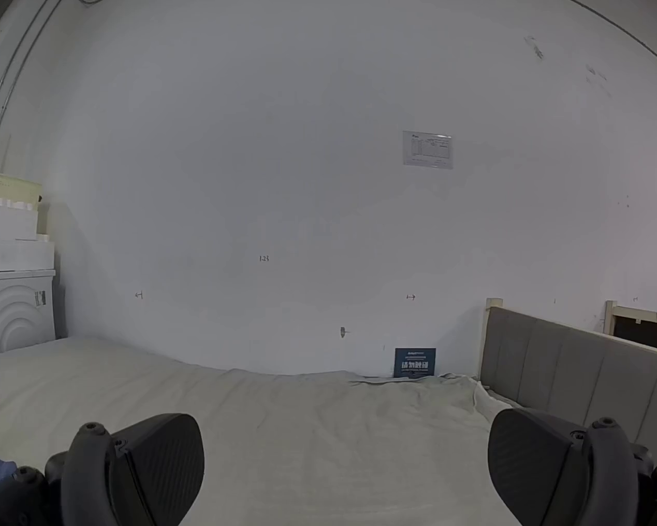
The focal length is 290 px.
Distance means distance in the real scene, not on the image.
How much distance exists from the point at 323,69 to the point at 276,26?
42.1cm

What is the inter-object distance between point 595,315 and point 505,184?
87.7 cm

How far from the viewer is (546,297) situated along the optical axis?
1127mm

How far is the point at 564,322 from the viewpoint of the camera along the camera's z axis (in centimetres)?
111.7

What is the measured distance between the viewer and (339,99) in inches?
46.94

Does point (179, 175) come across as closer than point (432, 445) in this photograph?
No

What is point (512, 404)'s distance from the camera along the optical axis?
0.690 metres

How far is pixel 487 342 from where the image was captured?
100.6cm

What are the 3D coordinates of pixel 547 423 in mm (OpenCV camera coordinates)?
(63, 46, 61)

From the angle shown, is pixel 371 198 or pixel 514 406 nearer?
pixel 514 406

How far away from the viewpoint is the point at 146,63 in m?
1.257

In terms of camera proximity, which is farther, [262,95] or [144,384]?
[262,95]

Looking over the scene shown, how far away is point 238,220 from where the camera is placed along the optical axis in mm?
1209

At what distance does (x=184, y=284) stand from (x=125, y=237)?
429 mm

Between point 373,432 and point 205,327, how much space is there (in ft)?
2.828

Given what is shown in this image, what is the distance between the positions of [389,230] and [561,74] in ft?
4.885

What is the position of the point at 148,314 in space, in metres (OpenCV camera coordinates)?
(-0.859, 0.234, 1.227)

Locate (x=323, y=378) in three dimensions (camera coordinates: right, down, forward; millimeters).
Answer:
(-24, 450, 1092)

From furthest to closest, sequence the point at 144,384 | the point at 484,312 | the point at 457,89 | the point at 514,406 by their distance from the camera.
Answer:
the point at 457,89 > the point at 484,312 > the point at 144,384 > the point at 514,406

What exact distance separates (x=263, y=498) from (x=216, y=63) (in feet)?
5.667

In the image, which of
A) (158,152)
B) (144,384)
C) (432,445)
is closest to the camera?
(432,445)

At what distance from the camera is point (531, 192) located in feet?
3.740

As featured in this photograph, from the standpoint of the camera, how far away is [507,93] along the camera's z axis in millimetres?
1147
